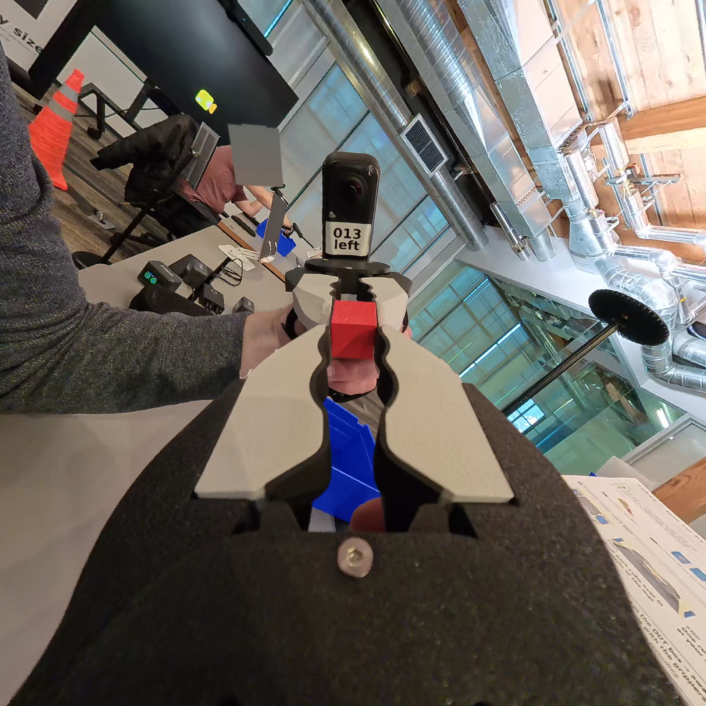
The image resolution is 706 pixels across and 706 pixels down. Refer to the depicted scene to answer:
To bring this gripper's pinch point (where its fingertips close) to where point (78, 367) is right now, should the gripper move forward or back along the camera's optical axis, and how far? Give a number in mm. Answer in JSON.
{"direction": "forward", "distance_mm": 138}

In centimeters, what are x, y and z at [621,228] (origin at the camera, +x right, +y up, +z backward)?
(267.3, 124.1, -294.4)

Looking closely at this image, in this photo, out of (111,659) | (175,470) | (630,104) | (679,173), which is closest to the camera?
(111,659)

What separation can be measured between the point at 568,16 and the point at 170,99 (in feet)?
11.56

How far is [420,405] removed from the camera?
85 millimetres

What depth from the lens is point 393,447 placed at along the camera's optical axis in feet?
0.24

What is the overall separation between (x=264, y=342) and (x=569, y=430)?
5786mm

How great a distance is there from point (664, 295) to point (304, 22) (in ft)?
16.23

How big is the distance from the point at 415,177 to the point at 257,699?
19.144 ft

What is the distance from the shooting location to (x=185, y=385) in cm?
30.9

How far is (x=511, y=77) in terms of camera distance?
7.253 ft

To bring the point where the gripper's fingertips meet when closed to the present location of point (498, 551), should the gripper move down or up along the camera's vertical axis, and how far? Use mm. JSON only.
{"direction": "down", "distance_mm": 44}

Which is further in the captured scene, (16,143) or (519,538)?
(16,143)

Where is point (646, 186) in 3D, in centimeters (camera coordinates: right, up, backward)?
(267.9, 152.3, -270.6)

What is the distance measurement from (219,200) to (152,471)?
2460 millimetres

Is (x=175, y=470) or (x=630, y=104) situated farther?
(x=630, y=104)

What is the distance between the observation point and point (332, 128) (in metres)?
4.39

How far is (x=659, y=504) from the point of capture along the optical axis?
1.572 ft

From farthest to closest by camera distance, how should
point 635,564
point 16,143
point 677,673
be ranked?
point 635,564
point 677,673
point 16,143

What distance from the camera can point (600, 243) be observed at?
277.9 centimetres

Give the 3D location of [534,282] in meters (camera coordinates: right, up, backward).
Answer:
(2.275, 0.881, -3.707)

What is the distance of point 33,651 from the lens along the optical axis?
21.0 cm

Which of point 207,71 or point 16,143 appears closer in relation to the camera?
point 16,143

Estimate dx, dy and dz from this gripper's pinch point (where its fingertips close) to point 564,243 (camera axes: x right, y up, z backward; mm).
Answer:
(2651, 1362, -3562)

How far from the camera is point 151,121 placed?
134.78 inches

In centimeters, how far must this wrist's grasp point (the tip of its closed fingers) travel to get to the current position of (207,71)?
414.9

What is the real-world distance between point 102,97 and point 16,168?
13.949 ft
